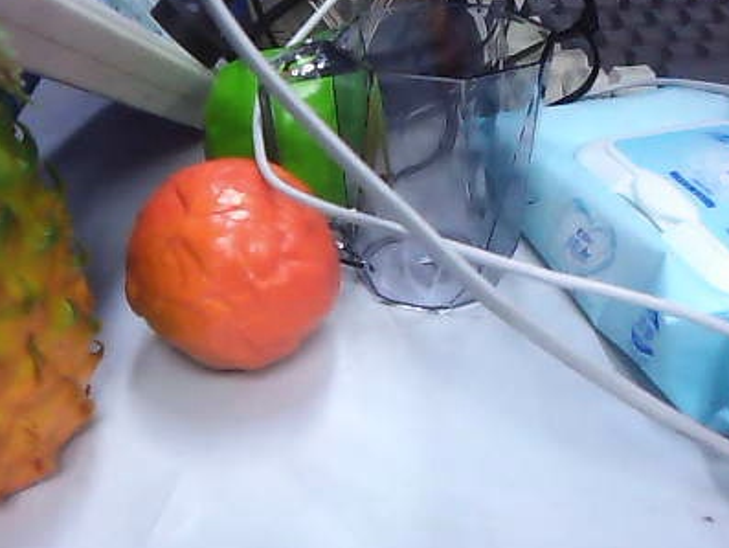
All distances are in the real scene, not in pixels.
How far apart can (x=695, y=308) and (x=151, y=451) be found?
0.607 ft

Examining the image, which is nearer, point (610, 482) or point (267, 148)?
point (610, 482)

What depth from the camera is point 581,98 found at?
0.416 meters

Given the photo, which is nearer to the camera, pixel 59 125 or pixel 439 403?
pixel 439 403

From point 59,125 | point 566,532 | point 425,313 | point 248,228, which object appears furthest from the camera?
point 59,125

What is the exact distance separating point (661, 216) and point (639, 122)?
0.075 meters

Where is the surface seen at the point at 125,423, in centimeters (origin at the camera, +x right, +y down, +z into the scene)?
(-8.4, 5.2, 28.7)

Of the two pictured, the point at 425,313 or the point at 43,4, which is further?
the point at 425,313

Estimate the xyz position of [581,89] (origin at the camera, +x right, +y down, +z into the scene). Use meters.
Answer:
(0.107, -0.091, 0.421)

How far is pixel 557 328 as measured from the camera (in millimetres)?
332

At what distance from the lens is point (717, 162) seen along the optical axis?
347 millimetres

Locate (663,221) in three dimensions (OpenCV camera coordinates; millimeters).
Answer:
(110, -19, 313)

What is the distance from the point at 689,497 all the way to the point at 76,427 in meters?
0.197

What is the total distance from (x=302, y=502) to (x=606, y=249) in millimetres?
152

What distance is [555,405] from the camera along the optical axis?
0.973 feet

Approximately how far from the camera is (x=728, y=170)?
0.343 meters

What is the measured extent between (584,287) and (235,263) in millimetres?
120

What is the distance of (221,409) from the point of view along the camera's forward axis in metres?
0.294

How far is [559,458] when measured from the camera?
0.908 feet

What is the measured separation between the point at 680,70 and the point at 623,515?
26.3cm

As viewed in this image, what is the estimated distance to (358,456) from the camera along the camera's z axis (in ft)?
0.908

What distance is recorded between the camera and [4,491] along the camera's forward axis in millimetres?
254

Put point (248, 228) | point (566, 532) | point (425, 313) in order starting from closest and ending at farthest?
point (566, 532)
point (248, 228)
point (425, 313)
